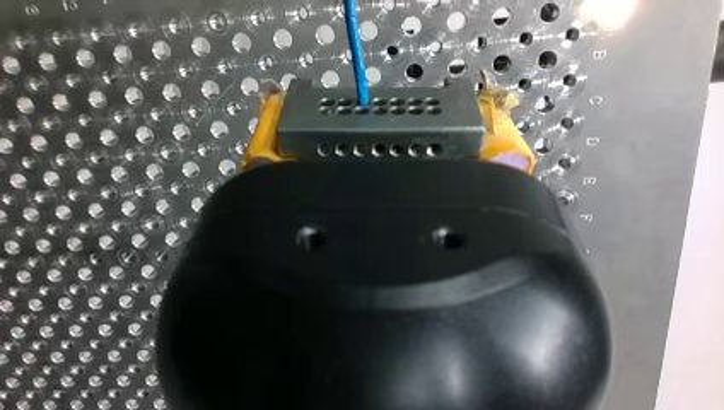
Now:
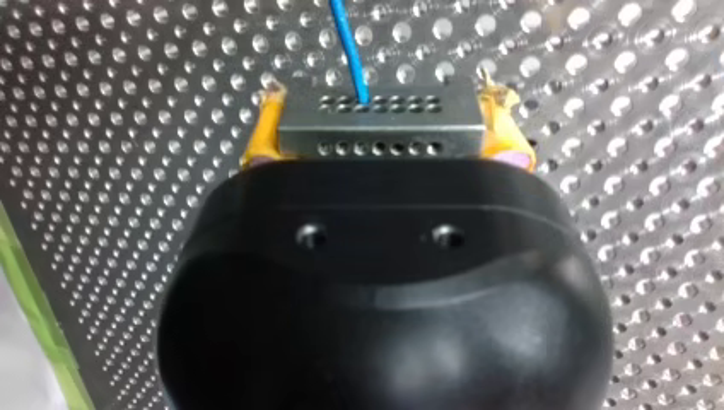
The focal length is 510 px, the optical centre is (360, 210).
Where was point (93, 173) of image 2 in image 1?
out of view
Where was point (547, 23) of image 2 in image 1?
[36, 278]
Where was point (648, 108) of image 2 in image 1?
[122, 332]
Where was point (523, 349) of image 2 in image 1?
moved
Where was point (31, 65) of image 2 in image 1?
out of view
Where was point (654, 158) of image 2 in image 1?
[140, 362]
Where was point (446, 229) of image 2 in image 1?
moved
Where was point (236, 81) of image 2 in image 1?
out of view
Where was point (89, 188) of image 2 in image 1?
out of view
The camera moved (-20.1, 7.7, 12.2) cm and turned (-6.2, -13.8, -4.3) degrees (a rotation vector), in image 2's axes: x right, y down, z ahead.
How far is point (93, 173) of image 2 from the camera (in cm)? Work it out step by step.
In image 1: out of view, so can't triangulate
Depth by eye ~ 37.7 cm
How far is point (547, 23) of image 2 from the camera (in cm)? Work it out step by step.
In image 1: (36, 278)
Lens distortion: small
Corrected for the turn = (36, 278) rotated by (6.2, 13.8, 4.3) degrees = (188, 201)
Shift in x = 188 - 547 = -359 px
Pixels from centre = 188 - 360 = -172 px
Depth = (focal length * move right - pixels from centre * move ahead) / shift = (510 * (-20.1) - (-172) * 12.2) / (-359) = (-10251 - (-2098.4)) / (-359) = -8152.6 / (-359) = 22.7 cm
